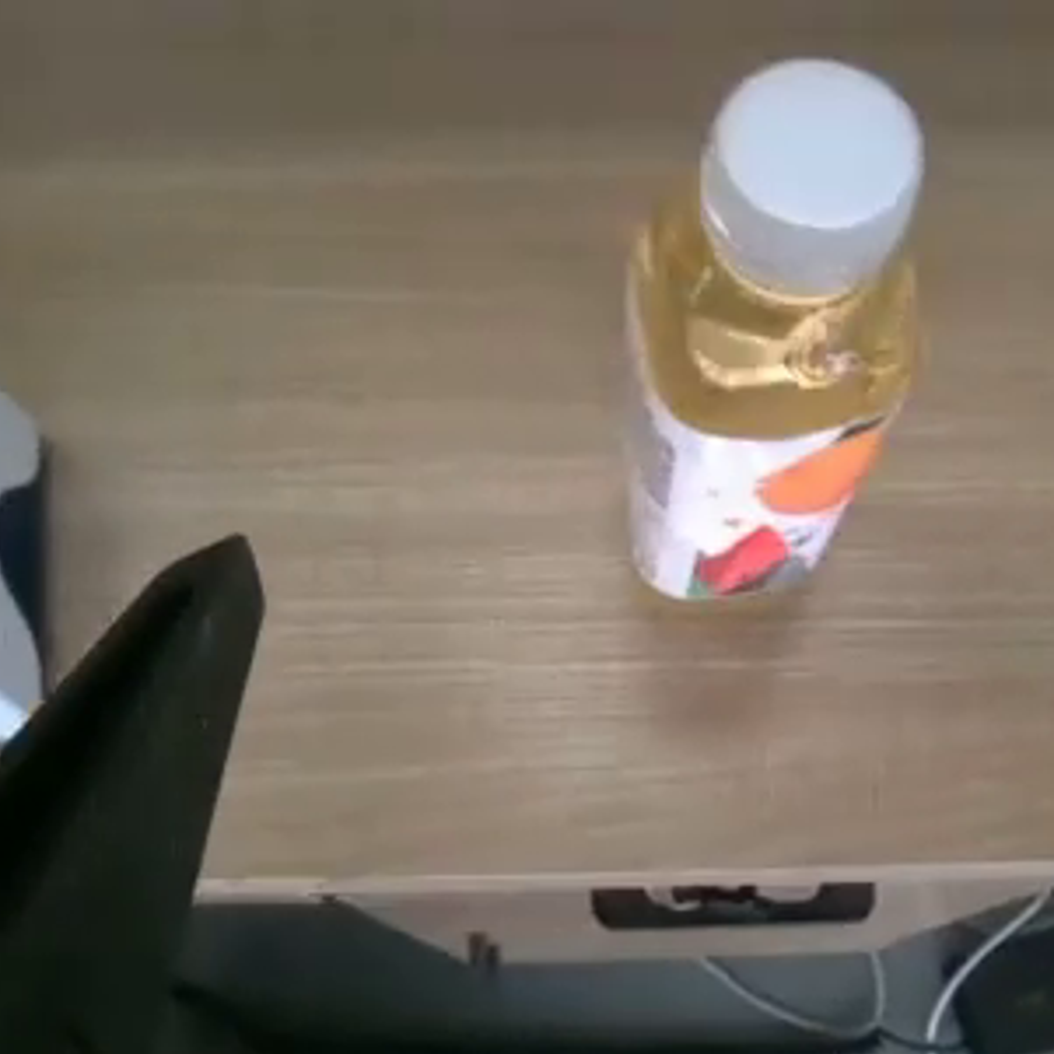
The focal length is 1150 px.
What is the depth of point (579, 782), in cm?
35.1
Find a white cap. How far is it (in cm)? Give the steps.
Position in the image: (814, 138)
Edges: (708, 144), (907, 210)
Span in the image = sqrt((907 - 708)^2 + (210 - 144)^2) = 210 px
True span ≈ 3.8 cm
Depth = focal length * true span / span in the image = 1150 * 3.8 / 210 = 20.8 cm
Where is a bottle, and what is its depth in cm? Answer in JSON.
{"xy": [768, 295], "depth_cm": 22.6}
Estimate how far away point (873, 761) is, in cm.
35.7
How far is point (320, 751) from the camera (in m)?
0.350
